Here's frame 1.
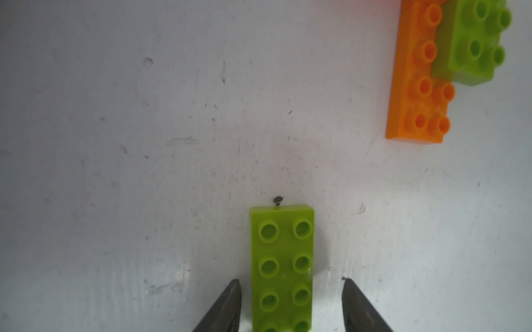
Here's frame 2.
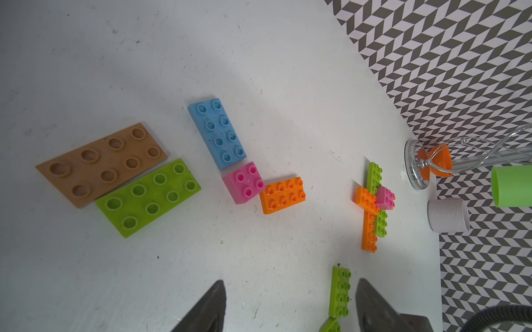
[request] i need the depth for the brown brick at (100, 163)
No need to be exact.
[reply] 138 millimetres
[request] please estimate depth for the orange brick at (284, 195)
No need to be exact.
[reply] 238 millimetres
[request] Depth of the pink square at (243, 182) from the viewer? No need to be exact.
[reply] 197 millimetres
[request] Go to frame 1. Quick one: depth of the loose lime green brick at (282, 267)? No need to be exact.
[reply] 86 millimetres
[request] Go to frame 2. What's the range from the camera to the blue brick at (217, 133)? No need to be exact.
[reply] 196 millimetres
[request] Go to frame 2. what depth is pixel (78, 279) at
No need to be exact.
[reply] 129 millimetres
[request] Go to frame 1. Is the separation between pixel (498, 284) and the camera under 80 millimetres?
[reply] No
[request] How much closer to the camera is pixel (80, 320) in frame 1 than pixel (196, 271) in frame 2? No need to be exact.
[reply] 91 millimetres
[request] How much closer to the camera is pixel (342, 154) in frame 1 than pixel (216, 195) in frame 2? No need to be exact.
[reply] 94 millimetres
